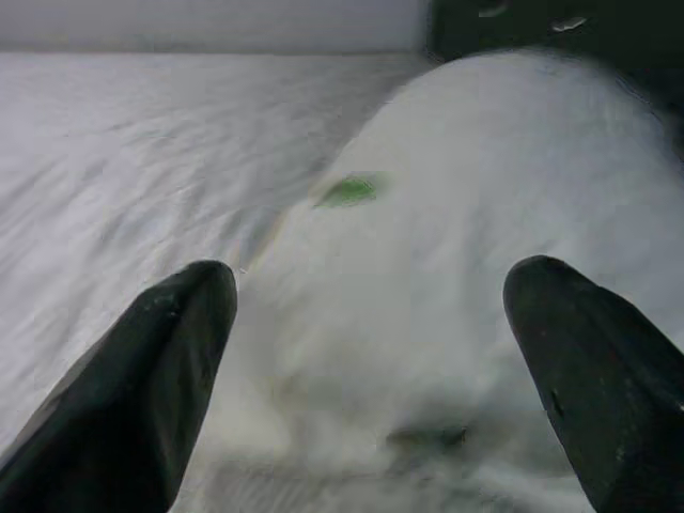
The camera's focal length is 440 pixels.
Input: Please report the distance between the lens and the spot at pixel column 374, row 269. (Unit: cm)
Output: From the viewpoint of this photo, the spot at pixel column 374, row 269 is 26.7 cm away.
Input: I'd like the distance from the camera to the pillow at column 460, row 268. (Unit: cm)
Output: The camera sees the pillow at column 460, row 268 at a depth of 25.0 cm.
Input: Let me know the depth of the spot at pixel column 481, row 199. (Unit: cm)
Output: The z-distance from the camera to the spot at pixel column 481, row 199 is 27.1 cm.
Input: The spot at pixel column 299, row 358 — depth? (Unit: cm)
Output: The camera sees the spot at pixel column 299, row 358 at a depth of 28.8 cm.
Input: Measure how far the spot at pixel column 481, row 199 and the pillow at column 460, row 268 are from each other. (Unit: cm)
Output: The real-world distance between the spot at pixel column 481, row 199 and the pillow at column 460, row 268 is approximately 5.1 cm.
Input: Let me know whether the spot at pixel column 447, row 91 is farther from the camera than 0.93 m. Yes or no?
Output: no
